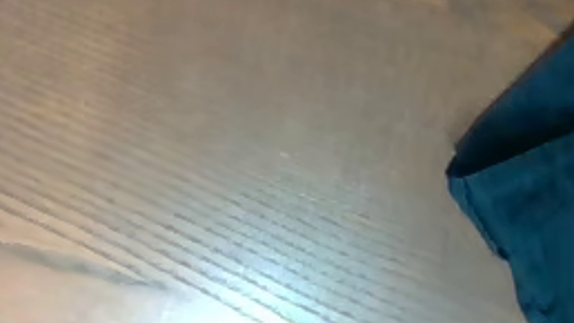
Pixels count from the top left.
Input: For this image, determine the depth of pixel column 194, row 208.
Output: 37.6 cm
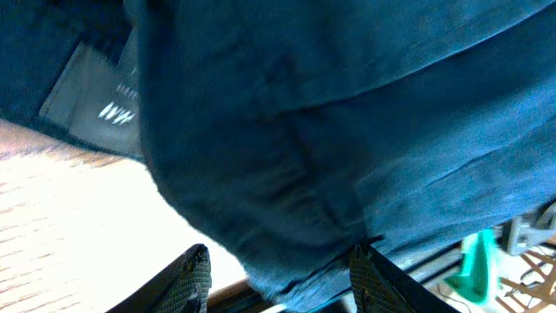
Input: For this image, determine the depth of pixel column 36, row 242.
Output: 12.3 cm
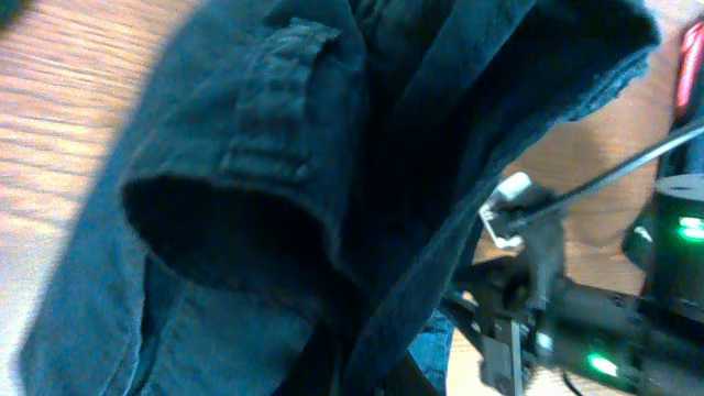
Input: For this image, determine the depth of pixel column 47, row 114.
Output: 21.9 cm
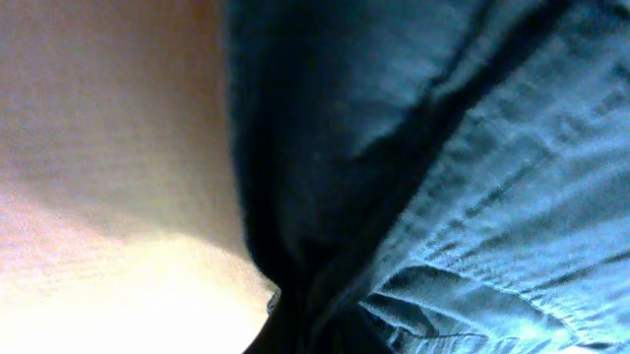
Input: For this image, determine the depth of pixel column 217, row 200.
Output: 7.1 cm
